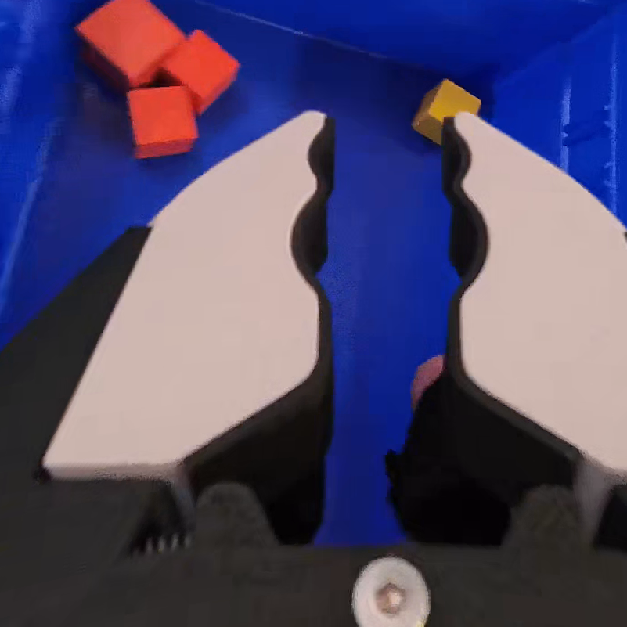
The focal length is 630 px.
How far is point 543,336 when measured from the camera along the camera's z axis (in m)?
0.077

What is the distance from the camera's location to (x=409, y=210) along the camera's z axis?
271 mm

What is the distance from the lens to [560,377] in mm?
73

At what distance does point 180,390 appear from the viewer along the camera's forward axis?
0.076 meters

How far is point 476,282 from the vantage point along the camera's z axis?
8.4 cm

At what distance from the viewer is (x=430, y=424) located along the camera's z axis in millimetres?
218

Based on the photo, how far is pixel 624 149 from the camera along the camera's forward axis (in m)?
0.205
